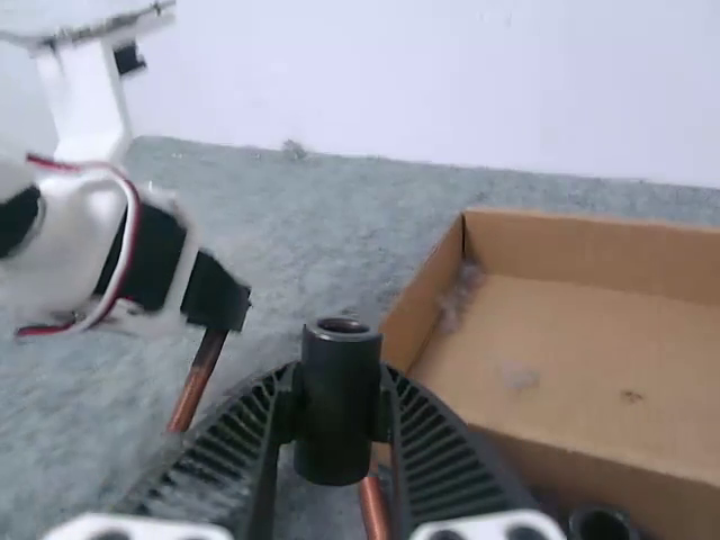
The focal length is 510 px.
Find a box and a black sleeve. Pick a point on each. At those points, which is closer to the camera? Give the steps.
Box: at (585, 326), depth: about 26.5 cm
Black sleeve: at (335, 420), depth: about 11.4 cm
Comparison: 11.4 < 26.5
Closer: black sleeve
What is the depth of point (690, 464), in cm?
19.1
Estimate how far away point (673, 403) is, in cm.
21.7
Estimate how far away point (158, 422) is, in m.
0.239
